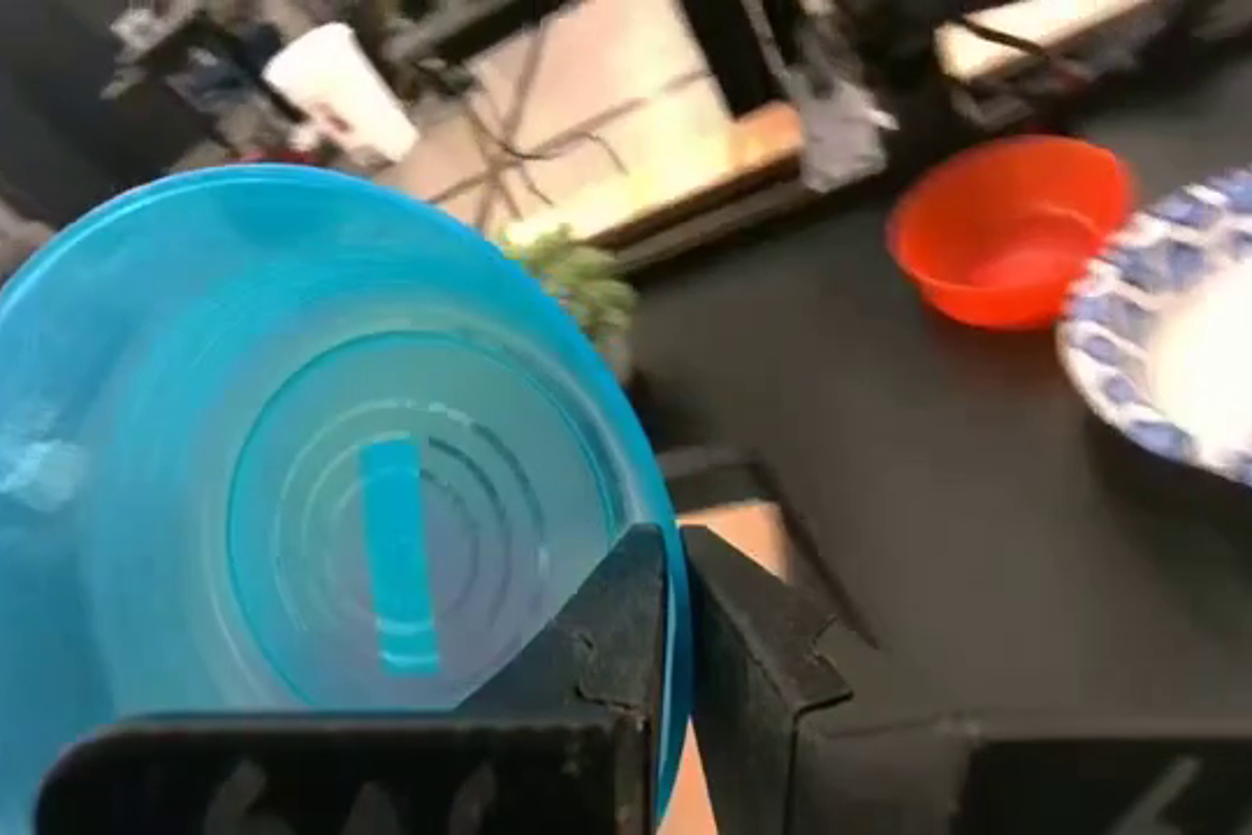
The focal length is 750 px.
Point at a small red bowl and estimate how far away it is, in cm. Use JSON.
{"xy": [1007, 221], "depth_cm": 47.1}
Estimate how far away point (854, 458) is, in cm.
43.4
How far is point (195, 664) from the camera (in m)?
0.139
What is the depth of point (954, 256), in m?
0.474
